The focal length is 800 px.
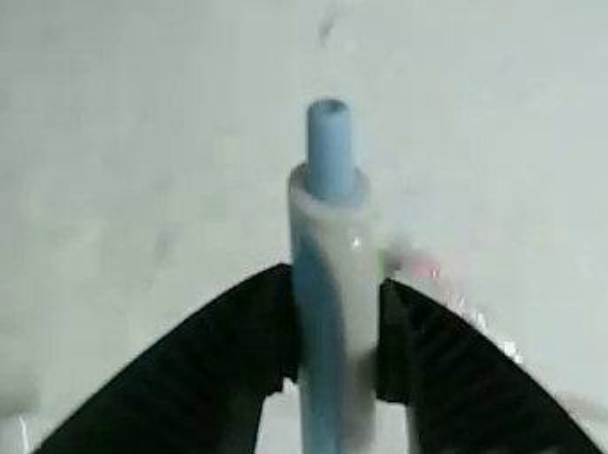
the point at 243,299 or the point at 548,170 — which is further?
the point at 548,170

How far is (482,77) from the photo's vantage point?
0.318m

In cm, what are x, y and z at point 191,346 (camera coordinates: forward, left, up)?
(12.1, 1.6, -1.7)

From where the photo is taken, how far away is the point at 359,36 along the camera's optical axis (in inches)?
12.15

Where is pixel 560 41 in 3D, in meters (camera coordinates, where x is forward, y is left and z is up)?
(0.324, -0.106, 0.077)

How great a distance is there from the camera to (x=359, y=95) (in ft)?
1.014

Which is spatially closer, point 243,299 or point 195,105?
point 243,299

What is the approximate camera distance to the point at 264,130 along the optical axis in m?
0.302

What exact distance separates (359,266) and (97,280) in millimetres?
186

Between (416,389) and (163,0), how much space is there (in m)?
0.221

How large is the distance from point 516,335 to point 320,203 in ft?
0.720

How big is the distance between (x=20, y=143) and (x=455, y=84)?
0.536 ft

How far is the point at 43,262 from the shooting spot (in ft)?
0.957

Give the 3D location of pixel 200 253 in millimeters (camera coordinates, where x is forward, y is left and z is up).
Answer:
(299, 38, -10)

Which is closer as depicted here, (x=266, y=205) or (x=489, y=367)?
(x=489, y=367)

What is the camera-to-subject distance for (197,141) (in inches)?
11.71

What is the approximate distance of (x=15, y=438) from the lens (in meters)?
0.289

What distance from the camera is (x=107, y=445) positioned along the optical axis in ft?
0.326

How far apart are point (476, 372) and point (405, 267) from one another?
0.200 metres

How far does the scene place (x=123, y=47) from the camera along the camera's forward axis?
0.293 m

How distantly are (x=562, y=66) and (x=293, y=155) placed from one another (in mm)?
119
